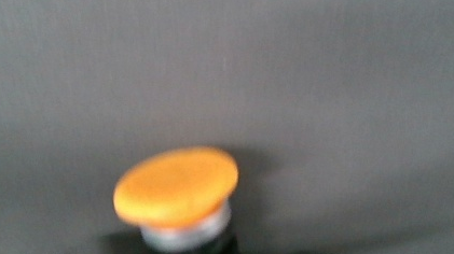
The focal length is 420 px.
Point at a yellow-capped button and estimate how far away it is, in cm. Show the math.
Location: (179, 184)
Endpoints: (113, 200), (237, 179)
Size in pixels = √((237 - 113)² + (200 - 179)²) = 126 px
True size ≈ 4.0 cm
Distance from the camera = focal length · true size / size in pixels = 420 · 4.0 / 126 = 13.3 cm
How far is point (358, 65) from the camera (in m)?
0.136
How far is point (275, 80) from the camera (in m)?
0.138
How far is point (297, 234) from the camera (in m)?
0.154
